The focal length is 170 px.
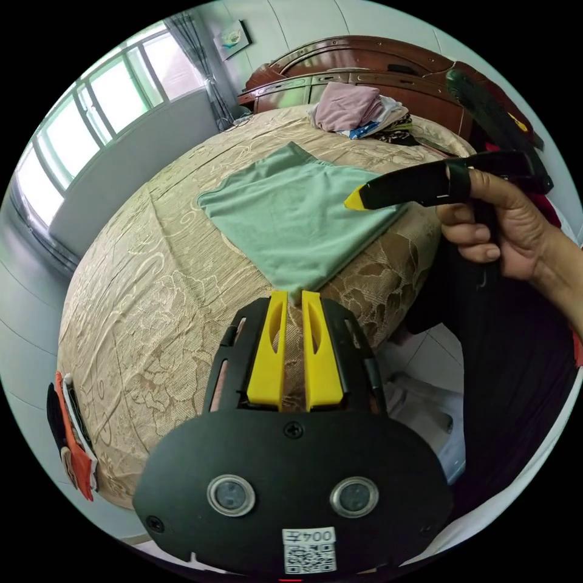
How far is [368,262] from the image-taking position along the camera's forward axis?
22.7 cm

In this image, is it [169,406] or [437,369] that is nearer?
[169,406]

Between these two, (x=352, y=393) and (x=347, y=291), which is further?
(x=347, y=291)

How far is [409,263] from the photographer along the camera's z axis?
0.238 meters

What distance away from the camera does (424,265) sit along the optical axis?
0.260 m

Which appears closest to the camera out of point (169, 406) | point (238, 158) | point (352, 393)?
point (352, 393)

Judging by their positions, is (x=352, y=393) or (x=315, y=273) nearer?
(x=352, y=393)

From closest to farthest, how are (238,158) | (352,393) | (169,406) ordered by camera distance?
(352,393)
(169,406)
(238,158)

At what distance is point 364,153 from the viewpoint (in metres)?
0.390

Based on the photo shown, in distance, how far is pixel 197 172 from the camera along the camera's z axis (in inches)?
23.28

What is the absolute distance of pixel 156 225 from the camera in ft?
1.470

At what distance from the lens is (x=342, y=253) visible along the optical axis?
0.224m

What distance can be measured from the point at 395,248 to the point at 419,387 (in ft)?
1.649

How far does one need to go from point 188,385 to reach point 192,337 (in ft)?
0.238

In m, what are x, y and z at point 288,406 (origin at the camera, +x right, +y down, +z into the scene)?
(-0.005, 0.141, 0.195)

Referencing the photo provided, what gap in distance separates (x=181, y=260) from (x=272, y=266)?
0.224 m

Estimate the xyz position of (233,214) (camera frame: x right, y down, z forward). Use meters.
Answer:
(-0.129, -0.179, 0.336)

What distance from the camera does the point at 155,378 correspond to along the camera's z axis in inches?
8.48

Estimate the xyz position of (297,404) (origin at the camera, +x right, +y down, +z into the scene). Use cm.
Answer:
(0.6, 14.0, 19.9)

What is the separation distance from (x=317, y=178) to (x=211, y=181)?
16.75 inches

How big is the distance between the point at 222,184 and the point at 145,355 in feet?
1.558

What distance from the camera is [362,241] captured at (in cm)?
23.0

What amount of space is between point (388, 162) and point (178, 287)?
0.599m
